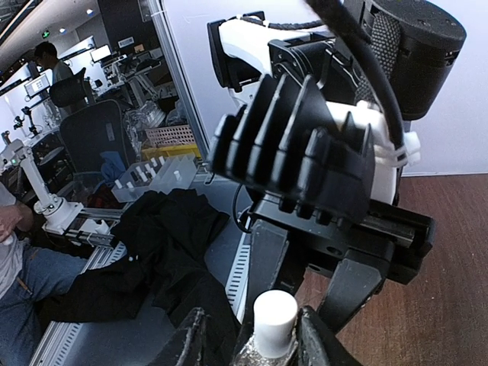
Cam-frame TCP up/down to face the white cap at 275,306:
up
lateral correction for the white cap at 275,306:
right 0.8 cm
